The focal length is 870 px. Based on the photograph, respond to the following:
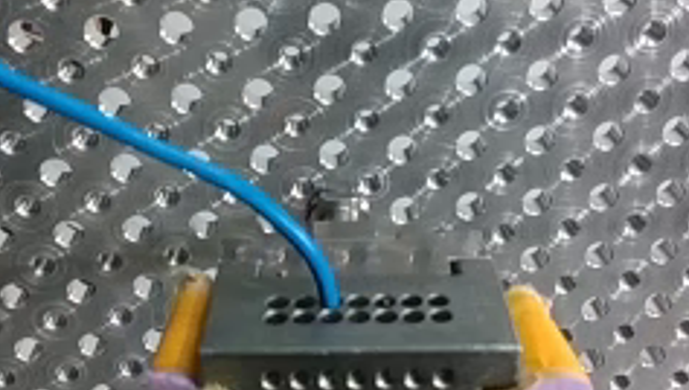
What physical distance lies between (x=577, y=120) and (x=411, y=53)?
53mm

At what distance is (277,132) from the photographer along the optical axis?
249 mm

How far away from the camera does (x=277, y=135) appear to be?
0.25 m

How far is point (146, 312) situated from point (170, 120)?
0.06 meters

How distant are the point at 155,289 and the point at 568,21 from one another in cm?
14.3

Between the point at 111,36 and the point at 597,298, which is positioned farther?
the point at 597,298

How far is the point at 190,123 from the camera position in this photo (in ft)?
0.81

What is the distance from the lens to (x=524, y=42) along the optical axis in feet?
0.79

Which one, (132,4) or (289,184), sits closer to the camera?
(132,4)

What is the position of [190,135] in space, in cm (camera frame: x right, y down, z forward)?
(-4.4, -1.7, 24.8)

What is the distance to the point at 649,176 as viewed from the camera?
26.2cm

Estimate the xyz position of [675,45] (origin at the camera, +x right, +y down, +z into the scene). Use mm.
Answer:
(93, -42, 245)

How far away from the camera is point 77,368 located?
278mm

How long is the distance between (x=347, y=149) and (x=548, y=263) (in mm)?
74

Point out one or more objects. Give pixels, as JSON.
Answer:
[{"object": "grey connector", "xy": [361, 330]}, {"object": "blue cable", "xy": [24, 85]}]

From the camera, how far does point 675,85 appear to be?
25.0cm

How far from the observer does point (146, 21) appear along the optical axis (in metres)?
0.23

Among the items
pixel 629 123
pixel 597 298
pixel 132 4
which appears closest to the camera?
pixel 132 4
